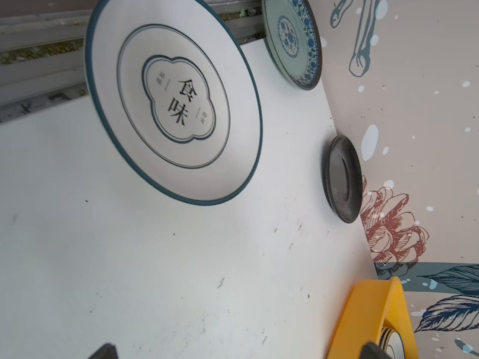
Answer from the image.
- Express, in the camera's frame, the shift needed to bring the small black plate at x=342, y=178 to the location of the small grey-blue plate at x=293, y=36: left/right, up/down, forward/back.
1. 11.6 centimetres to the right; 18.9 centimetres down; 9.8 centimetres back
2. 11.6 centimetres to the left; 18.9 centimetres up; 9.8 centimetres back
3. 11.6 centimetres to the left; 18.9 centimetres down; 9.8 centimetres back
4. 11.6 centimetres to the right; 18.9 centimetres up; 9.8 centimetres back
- 2
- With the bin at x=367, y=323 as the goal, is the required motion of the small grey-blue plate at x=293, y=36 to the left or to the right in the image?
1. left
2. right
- 2
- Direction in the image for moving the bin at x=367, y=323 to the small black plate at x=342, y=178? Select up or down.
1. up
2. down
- 1
